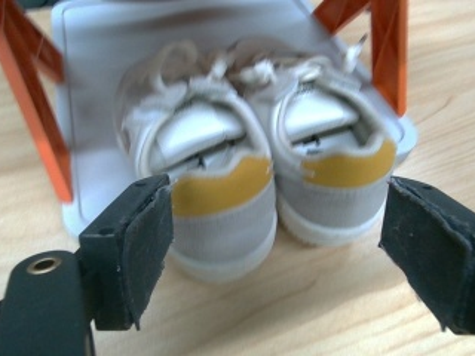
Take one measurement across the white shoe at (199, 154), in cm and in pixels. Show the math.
Physical span: about 12.5 cm
Endpoints: (154, 56), (251, 268)
Apparent span = sqrt((251 - 154)^2 + (268 - 56)^2) = 233 px
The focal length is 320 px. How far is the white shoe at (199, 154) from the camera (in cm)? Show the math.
Distance = focal length * physical span / apparent span = 320 * 12.5 / 233 = 17.2 cm
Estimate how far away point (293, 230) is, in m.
0.18
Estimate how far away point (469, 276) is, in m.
0.07
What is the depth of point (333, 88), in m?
0.17
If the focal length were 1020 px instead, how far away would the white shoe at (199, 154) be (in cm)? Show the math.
Distance = focal length * physical span / apparent span = 1020 * 12.5 / 233 = 54.7 cm
